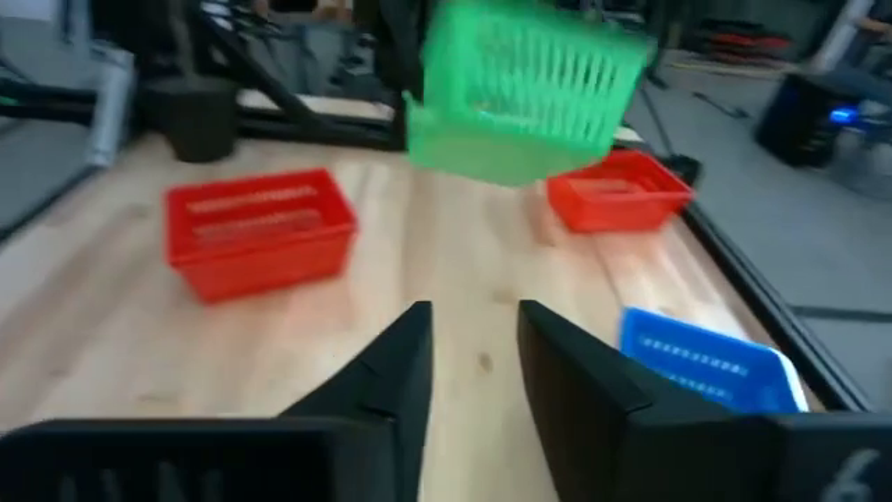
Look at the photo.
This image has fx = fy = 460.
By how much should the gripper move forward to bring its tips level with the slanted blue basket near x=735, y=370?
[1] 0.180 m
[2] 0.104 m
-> 1
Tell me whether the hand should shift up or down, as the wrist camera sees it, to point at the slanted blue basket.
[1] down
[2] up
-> 1
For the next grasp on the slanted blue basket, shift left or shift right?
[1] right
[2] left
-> 1
